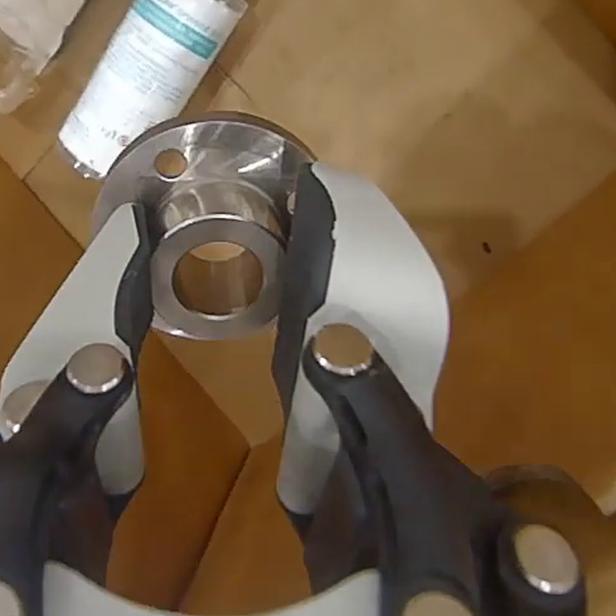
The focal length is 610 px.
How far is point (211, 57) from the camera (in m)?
0.241
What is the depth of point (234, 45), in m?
0.253
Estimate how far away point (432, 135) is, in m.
0.237
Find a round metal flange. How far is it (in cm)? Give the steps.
Pixel: (212, 184)
Edges: (169, 332), (219, 115)
Apparent size = sqrt((219 - 169)^2 + (332 - 115)^2) = 223 px
True size ≈ 4.6 cm
Distance = focal length * true size / apparent size = 610 * 4.6 / 223 = 12.6 cm
